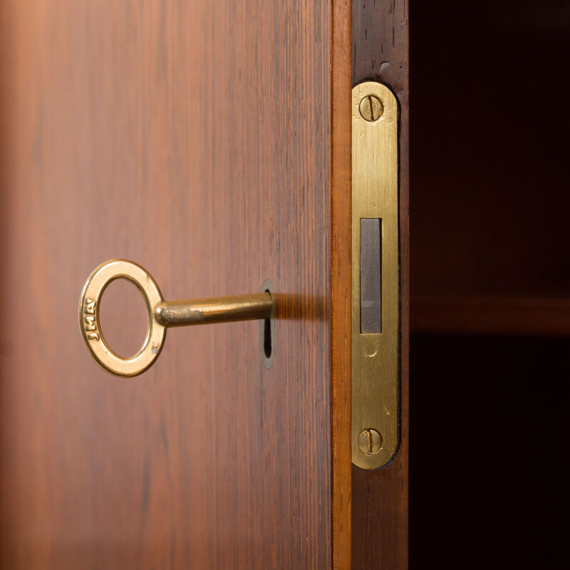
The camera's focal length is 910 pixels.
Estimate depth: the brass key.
around 18.8 centimetres
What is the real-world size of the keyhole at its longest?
around 1.8 centimetres
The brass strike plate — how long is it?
around 8.5 centimetres
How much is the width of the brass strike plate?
around 1.0 centimetres
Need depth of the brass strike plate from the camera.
around 19.7 centimetres
